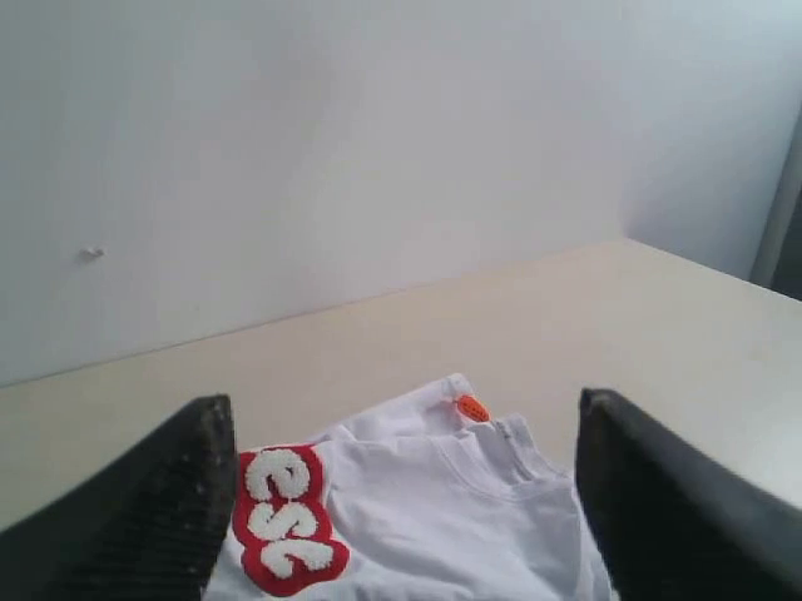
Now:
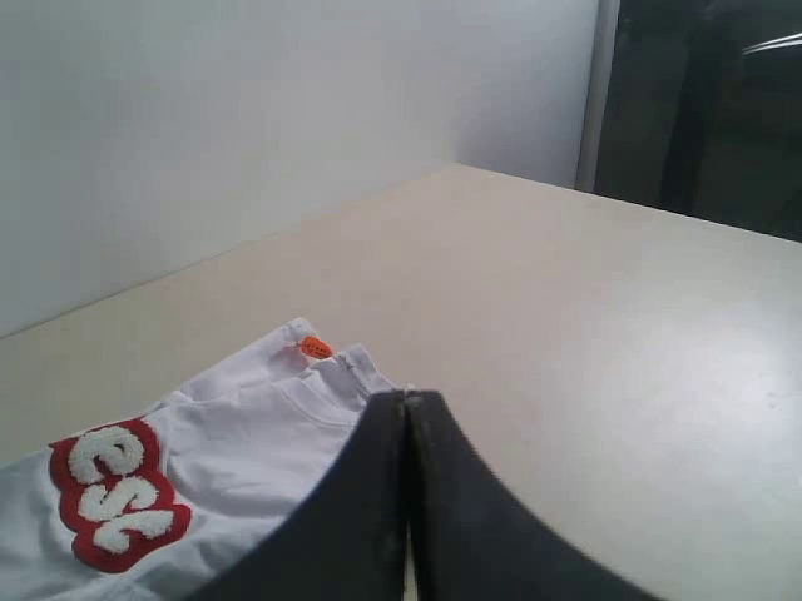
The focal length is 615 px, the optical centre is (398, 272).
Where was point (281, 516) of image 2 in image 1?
[432, 577]
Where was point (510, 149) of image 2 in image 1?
[685, 231]
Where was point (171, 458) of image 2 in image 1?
[331, 492]
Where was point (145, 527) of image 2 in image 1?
[307, 558]
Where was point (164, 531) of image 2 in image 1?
[324, 566]
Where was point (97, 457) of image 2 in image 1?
[269, 476]
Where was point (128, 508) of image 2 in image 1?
[290, 534]
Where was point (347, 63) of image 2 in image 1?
[534, 130]
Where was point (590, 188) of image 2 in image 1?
[769, 283]
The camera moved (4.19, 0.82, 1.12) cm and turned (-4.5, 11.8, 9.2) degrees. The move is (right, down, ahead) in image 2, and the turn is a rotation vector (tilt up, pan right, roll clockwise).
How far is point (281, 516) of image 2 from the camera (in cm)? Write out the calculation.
Match in image 1: (432, 577)
Lens distortion: small
With the camera's turn undone = (432, 577) rotated by (4.5, -11.8, -9.2) degrees = (349, 521)
Parallax in x = 349 - 281 = 68 px
Pixels from centre = 349 - 398 = -49 px
Depth = (focal length · move right - pixels from centre · move ahead) / parallax = (615 · 4.19 - (-49) · 1.12) / 68 = (2576.85 - (-54.88)) / 68 = 2631.73 / 68 = 38.7 cm
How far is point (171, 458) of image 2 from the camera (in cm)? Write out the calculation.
Match in image 1: (331, 492)
Lens distortion: small
With the camera's turn undone = (331, 492) rotated by (4.5, -11.8, -9.2) degrees = (235, 464)
Parallax in x = 235 - 171 = 64 px
Pixels from centre = 235 - 398 = -163 px
Depth = (focal length · move right - pixels from centre · move ahead) / parallax = (615 · 4.19 - (-163) · 1.12) / 64 = (2576.85 - (-182.56)) / 64 = 2759.41 / 64 = 43.1 cm
